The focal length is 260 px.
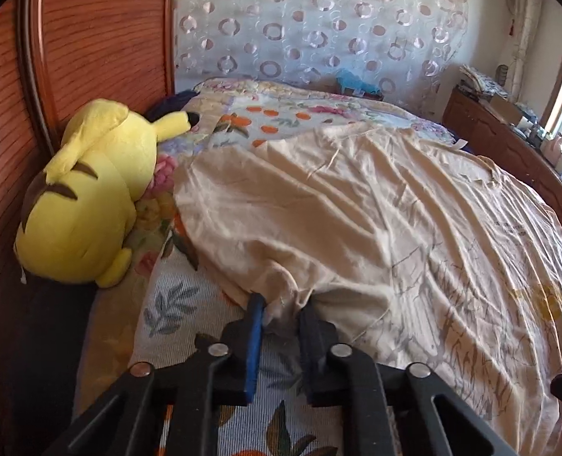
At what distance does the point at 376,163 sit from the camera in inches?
9.80

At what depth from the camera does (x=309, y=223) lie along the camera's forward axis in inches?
6.91

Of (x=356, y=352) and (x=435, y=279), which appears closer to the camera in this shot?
(x=356, y=352)

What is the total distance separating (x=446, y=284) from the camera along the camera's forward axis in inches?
6.16

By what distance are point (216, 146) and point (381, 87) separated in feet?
6.48

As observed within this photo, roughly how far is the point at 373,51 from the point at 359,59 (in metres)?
0.13

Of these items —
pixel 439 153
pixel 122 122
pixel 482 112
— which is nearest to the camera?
pixel 439 153

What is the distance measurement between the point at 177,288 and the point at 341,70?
6.648 ft

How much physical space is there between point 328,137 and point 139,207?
389 mm

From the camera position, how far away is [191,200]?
0.17m

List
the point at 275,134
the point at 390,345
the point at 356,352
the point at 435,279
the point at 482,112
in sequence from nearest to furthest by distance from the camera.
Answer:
the point at 356,352, the point at 390,345, the point at 435,279, the point at 275,134, the point at 482,112

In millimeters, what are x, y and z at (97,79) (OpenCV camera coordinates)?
(-477, -400, 458)

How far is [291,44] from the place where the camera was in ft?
4.95

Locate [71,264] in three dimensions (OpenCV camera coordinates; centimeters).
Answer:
(-31.2, 5.0, 28.5)

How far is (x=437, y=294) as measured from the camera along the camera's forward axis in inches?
5.89

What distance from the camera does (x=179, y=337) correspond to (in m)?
0.12

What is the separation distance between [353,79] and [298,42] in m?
0.49

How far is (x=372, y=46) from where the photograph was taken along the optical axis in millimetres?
1480

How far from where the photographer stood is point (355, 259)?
0.16 metres

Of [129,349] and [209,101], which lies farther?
[209,101]

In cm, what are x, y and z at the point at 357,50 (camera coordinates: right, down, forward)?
(56.7, -133.7, 151.7)

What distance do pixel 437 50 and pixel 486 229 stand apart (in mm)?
2061

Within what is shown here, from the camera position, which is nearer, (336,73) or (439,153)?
(439,153)
